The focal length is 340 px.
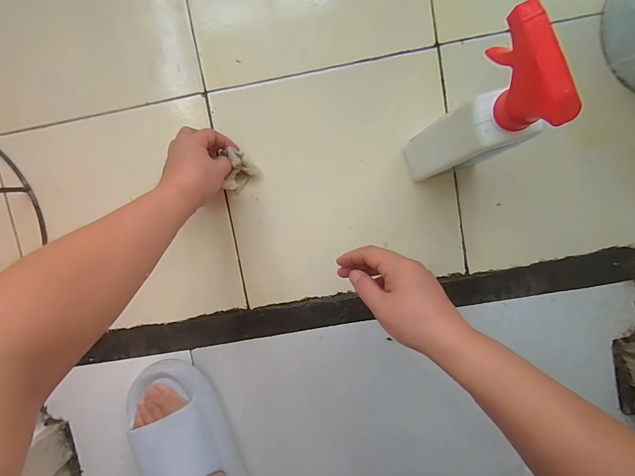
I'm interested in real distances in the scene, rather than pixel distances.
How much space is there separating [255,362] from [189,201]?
250 millimetres

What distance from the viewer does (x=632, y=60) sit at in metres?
0.409

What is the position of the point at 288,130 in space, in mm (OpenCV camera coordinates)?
(-38, -140, 452)

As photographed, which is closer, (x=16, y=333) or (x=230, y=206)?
(x=16, y=333)

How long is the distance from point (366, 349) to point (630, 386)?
34.5cm

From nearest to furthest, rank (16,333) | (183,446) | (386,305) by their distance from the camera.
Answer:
(16,333) < (386,305) < (183,446)

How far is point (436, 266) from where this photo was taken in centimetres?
46.0

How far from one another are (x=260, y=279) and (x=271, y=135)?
193 mm

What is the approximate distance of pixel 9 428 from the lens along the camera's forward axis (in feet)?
0.560

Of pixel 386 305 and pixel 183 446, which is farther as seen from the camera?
pixel 183 446

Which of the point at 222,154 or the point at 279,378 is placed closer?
the point at 222,154

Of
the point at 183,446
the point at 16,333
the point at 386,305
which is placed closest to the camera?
the point at 16,333

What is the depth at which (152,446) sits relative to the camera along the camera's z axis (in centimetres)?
42.0

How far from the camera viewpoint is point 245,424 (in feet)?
1.561

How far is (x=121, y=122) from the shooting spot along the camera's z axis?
0.463 m

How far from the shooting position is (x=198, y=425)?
43.4cm

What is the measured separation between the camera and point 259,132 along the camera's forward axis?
45.4 cm

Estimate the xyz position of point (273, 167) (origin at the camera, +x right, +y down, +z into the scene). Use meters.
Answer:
(-0.058, -0.092, 0.454)

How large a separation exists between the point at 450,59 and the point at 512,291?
0.308 m

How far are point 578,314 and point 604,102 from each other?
0.902 ft

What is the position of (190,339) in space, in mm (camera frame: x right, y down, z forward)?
(-178, 142, 476)

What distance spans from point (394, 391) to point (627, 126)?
1.504 feet

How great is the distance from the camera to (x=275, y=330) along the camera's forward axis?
471 mm
